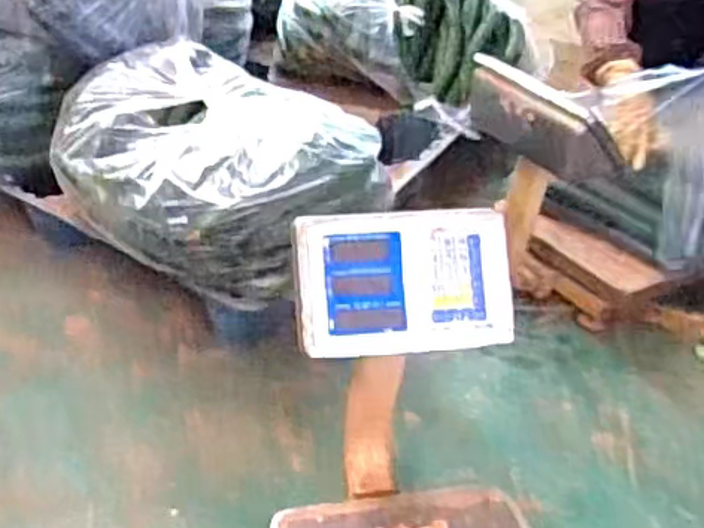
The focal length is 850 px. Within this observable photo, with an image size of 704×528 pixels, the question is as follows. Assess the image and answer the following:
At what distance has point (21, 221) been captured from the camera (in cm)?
151.0

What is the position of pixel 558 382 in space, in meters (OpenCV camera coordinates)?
(0.309, 0.177, 1.404)

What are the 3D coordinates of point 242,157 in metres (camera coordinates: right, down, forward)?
(-0.155, -0.150, 1.170)

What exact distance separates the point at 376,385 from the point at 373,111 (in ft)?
2.701

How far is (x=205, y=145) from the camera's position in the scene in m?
1.186

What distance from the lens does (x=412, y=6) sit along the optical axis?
5.848 feet

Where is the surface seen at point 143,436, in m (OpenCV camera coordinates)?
(-0.290, 0.236, 1.170)

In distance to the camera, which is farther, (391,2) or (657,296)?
(391,2)

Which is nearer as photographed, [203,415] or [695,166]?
[203,415]

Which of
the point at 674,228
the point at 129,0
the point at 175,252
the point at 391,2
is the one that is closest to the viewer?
the point at 175,252

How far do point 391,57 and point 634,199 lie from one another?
1.755 feet

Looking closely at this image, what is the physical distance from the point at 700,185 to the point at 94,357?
39.40 inches

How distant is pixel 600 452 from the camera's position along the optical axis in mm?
1301

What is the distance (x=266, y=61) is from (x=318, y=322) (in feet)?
3.637

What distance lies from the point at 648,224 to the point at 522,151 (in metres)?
0.309

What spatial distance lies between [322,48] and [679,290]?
796mm

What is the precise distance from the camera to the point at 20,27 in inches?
50.54

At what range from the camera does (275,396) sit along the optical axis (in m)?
1.267

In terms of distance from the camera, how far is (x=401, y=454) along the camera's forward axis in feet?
4.074

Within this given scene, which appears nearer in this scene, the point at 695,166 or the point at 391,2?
the point at 695,166

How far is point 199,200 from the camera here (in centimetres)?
111.8

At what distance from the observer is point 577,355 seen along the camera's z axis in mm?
1464

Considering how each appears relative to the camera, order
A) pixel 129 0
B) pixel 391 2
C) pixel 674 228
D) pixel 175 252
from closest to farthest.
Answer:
pixel 175 252 → pixel 129 0 → pixel 674 228 → pixel 391 2
